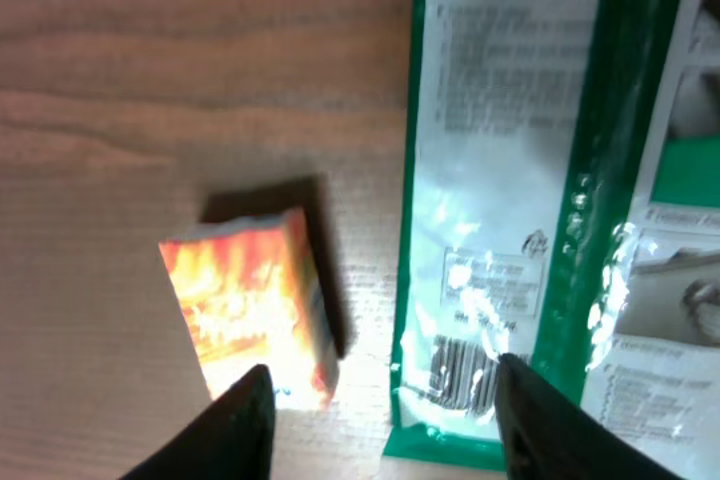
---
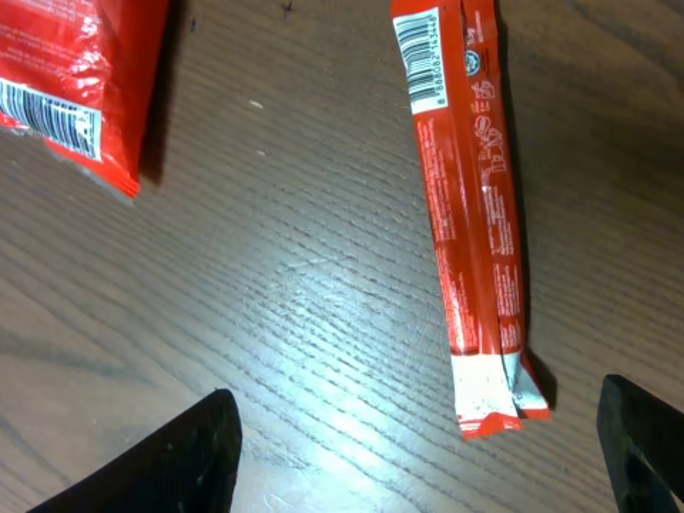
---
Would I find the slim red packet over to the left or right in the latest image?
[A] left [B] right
B
